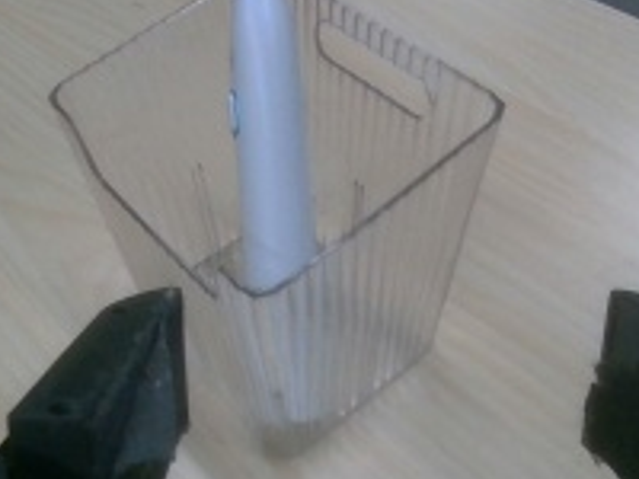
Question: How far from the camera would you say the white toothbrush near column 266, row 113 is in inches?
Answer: About 8.6 inches.

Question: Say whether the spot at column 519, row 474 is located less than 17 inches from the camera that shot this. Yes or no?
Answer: Yes

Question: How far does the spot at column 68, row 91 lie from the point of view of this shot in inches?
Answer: Maybe 8.5 inches.

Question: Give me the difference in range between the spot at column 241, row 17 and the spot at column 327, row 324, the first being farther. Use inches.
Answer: Just about 1.3 inches.

